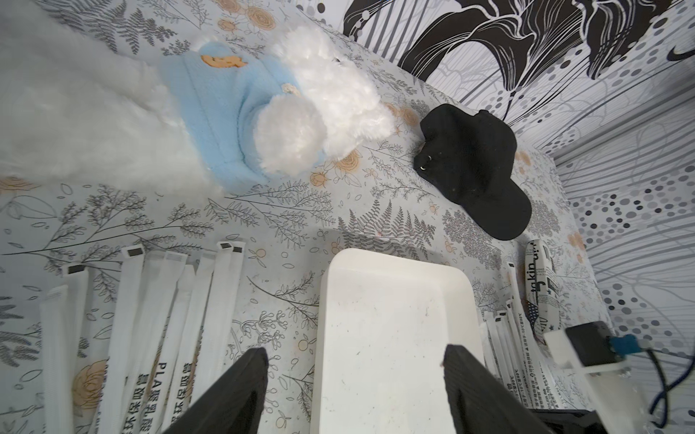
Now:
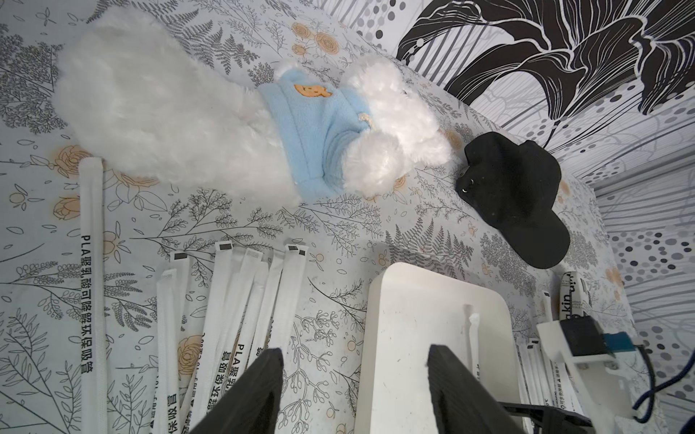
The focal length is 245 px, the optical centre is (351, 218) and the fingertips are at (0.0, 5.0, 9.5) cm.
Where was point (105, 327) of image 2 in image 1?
out of view
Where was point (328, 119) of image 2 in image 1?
[241, 91]
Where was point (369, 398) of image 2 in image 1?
[322, 399]
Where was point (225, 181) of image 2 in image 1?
[100, 171]
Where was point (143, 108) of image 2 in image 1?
out of view
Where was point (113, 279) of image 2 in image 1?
out of view
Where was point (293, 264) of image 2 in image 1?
[226, 263]
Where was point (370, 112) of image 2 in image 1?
[296, 83]
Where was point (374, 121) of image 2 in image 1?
[301, 92]
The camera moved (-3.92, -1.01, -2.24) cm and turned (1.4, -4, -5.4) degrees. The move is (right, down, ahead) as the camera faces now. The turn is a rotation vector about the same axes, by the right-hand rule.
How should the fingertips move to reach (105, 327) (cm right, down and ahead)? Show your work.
In image 1: out of view, so can't triangulate
Depth ≈ 17.7 cm
Right of the camera ≈ -17.8 cm
Down from the camera ≈ 7.4 cm
Offset = (right, down, depth) - fingertips = (-17.8, 7.4, 17.7) - (0.0, 5.0, 9.5) = (-17.8, 2.4, 8.2) cm
Is that point where the fingertips would close? no
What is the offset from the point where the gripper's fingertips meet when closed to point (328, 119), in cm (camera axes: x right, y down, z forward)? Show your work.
In image 1: (241, 91)
Lens distortion: small
Without the rotation = (241, 91) rotated by (-1.4, 4, 5.4) degrees = (274, 93)
Parallax in x = 274 - 328 = -54 px
Pixels from centre = 274 - 351 = -77 px
Depth = (focal length · move right - pixels from centre · move ahead) / parallax = (245 · (-3.92) - (-77) · (-2.24)) / (-54) = (-960.4 - 172.48) / (-54) = -1132.88 / (-54) = 21.0 cm
Right of the camera ≈ -1.9 cm
Down from the camera ≈ -7.9 cm
Offset = (right, down, depth) - fingertips = (-1.9, -7.9, 21.0) - (0.0, 5.0, 9.5) = (-1.9, -12.9, 11.5) cm
Is that point where the fingertips would close? no
